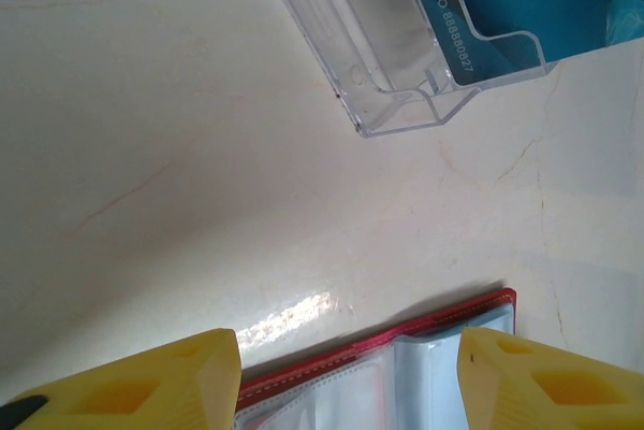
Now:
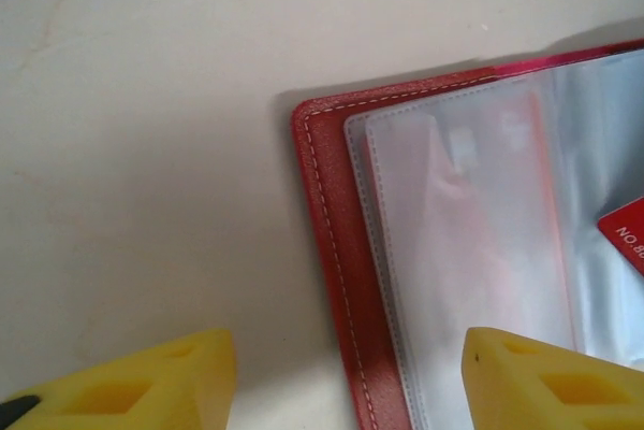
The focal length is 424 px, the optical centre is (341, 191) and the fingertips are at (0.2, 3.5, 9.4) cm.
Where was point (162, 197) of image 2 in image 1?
out of view
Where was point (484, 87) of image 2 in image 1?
[345, 370]
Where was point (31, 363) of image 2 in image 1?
out of view
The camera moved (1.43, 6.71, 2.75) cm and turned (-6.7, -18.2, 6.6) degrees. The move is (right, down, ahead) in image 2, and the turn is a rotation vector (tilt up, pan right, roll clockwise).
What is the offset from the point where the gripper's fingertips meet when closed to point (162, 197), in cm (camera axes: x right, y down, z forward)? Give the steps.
Match in image 1: out of view, so can't triangulate
Estimated depth ≈ 9.3 cm
Right of the camera = (x − centre x) × depth / focal length = (162 − 341) × 9.3 / 424 = -3.9 cm
Down from the camera = (y − centre y) × depth / focal length = (197 − 191) × 9.3 / 424 = 0.1 cm
Offset = (right, down, depth) − fingertips = (-3.9, 0.1, 9.3) − (0.2, 3.5, 9.4) = (-4.1, -3.4, -0.1) cm
Would the fingertips close on that exact spot? no
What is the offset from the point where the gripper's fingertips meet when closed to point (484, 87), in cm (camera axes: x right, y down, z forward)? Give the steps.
Match in image 1: (345, 370)
Lens distortion: small
With the camera's turn undone = (345, 370) rotated by (6.7, 18.2, -6.6) degrees = (500, 313)
Parallax in y = 313 − 87 = 226 px
Pixels from centre = 313 − 191 = 122 px
Depth = (focal length × move down − pixels from centre × move ahead) / parallax = (424 × 6.71 − 122 × 2.75) / 226 = (2845.04 − 335.5) / 226 = 2509.54 / 226 = 11.1 cm
Right of the camera = (x − centre x) × depth / focal length = (484 − 341) × 11.1 / 424 = 3.7 cm
Down from the camera = (y − centre y) × depth / focal length = (87 − 191) × 11.1 / 424 = -2.7 cm
Offset = (right, down, depth) − fingertips = (3.7, -2.7, 11.1) − (0.2, 3.5, 9.4) = (3.5, -6.2, 1.7) cm
Would the fingertips close on that exact spot? no
